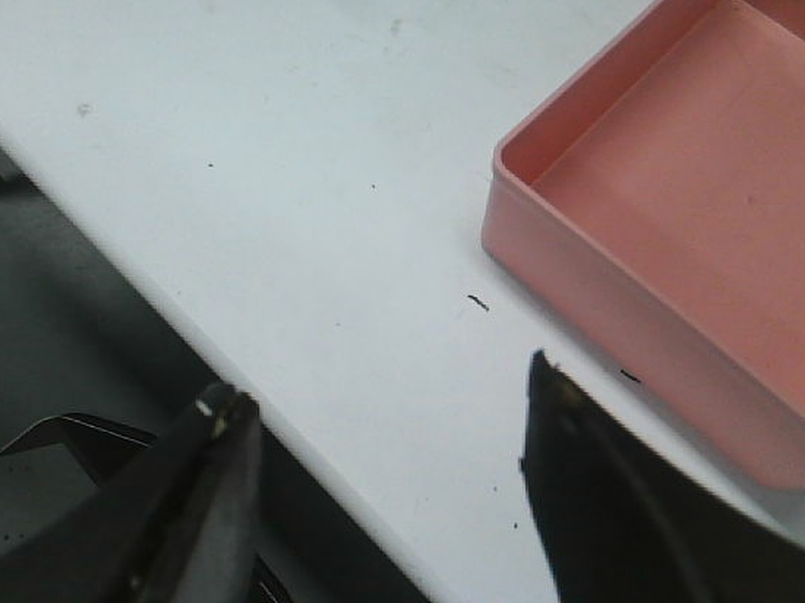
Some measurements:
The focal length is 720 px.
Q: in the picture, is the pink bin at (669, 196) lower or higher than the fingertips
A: In the picture, the pink bin at (669, 196) appears higher than the fingertips.
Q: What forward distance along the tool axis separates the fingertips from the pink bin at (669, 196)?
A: The pink bin is 13.9 inches ahead.
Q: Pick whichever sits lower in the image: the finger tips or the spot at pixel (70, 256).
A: In the image, the finger tips appear lower than the spot at pixel (70, 256).
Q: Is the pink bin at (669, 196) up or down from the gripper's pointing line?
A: Go down.
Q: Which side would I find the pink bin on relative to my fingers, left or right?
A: The answer is right.
